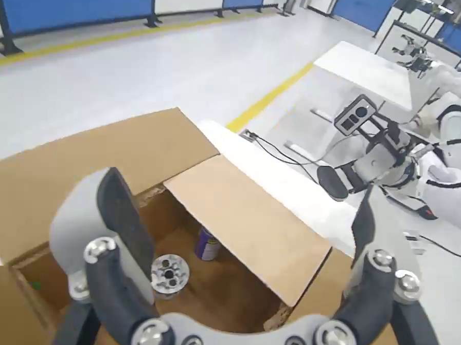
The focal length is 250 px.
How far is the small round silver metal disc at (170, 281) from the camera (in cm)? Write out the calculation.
Actual size ≈ 6.7 cm
Edge pixels: (170, 254), (170, 297)
Size in pixels = 297 - 254 = 43 px
Depth = focal length × actual size / size in pixels = 250 × 6.7 / 43 = 39.0 cm
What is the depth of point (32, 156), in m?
0.293
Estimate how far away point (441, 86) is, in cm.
115.2
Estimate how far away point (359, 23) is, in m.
5.382
